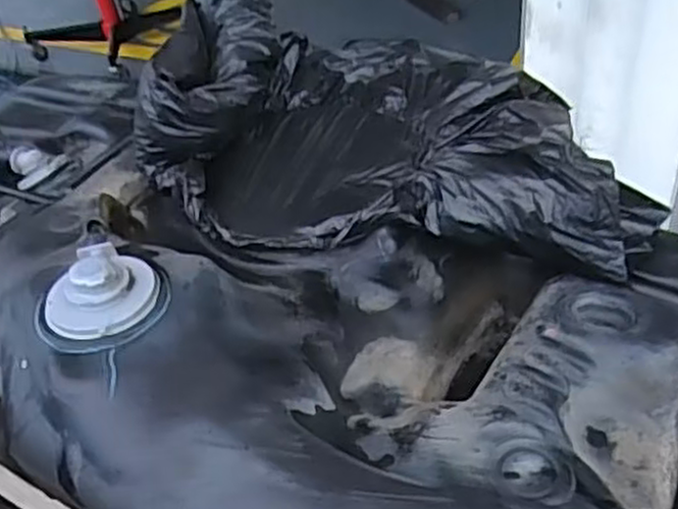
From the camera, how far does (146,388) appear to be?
1.386 feet

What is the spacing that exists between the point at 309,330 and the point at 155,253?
0.378 feet

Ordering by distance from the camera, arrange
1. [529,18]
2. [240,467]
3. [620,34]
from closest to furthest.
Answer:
[240,467] < [620,34] < [529,18]

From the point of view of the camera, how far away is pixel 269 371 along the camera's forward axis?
473 millimetres

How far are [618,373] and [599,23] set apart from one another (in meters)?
1.169

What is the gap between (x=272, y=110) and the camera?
686 millimetres

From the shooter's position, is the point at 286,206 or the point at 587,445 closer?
the point at 587,445

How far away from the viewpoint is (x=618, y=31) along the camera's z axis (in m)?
1.492

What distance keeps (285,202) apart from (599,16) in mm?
1161

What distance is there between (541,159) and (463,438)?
0.669 ft

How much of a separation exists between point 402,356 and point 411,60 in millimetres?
285

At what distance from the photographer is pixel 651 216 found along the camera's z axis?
60.8cm

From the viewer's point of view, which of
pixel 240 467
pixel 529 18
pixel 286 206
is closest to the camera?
pixel 240 467

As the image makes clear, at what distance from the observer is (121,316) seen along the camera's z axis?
447mm

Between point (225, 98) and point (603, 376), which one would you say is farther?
point (225, 98)

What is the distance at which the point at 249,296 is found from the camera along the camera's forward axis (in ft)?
1.614

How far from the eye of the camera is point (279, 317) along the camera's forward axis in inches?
19.73

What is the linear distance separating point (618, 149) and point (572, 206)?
1131mm

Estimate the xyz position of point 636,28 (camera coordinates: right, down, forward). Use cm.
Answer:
(58.4, -44.0, 150.9)

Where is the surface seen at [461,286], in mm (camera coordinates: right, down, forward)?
(97, 26, 600)

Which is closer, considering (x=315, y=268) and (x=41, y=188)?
(x=315, y=268)

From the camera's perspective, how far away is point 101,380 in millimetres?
425

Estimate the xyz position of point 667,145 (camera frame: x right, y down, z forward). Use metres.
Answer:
(0.704, -0.230, 1.624)
